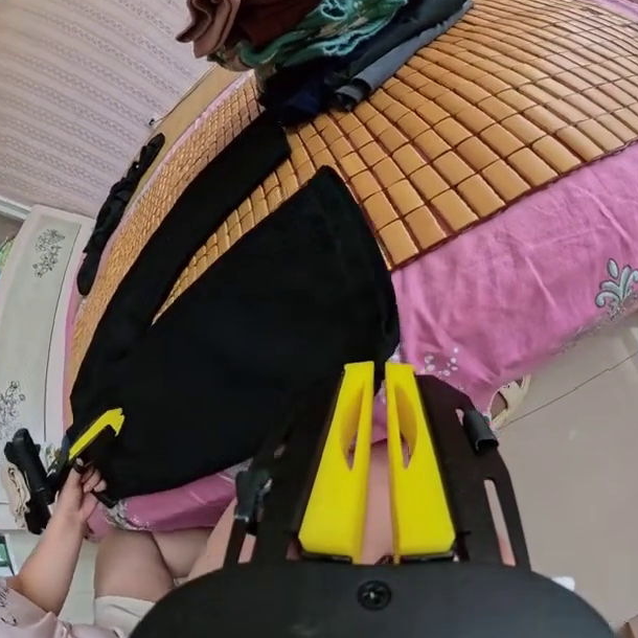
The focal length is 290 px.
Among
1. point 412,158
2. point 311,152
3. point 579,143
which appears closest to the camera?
point 579,143

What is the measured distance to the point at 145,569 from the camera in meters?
0.447

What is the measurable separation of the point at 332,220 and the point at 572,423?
621 mm

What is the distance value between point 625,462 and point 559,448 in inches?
6.54

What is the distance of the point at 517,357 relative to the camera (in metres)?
0.175

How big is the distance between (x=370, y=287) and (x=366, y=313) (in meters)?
0.020

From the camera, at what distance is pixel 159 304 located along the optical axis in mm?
470

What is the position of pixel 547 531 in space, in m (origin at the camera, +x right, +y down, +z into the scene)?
(0.478, 0.450, 0.385)

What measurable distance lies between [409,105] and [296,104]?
0.503 ft

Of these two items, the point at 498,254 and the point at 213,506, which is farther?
the point at 213,506

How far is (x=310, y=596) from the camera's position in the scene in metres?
0.037

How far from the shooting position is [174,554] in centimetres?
54.1

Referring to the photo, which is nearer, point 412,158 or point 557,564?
point 412,158

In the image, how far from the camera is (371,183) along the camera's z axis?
0.849 ft

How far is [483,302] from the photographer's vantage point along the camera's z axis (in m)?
0.174

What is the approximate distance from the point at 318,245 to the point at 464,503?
0.239 meters

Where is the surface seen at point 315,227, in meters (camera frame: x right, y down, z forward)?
(-0.005, -0.085, 0.272)

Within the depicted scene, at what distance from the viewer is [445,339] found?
0.612 ft

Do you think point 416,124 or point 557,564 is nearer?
point 416,124

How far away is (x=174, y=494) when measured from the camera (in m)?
0.376

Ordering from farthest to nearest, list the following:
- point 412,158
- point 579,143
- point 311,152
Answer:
point 311,152, point 412,158, point 579,143

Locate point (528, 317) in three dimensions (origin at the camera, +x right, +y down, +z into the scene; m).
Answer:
(0.139, -0.005, 0.164)

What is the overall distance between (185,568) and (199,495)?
465 mm
